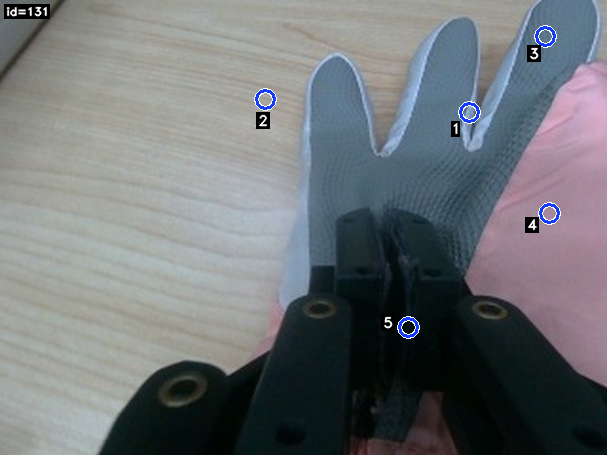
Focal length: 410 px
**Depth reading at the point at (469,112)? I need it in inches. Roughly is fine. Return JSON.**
{"answer_in": 5}

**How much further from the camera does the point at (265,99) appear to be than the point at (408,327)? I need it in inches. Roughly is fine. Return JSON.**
{"answer_in": 4}

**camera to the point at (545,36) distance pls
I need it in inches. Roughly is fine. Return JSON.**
{"answer_in": 5}

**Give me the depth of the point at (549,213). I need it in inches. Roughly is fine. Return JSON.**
{"answer_in": 3}

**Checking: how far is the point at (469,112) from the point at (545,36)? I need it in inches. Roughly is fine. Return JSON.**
{"answer_in": 1}

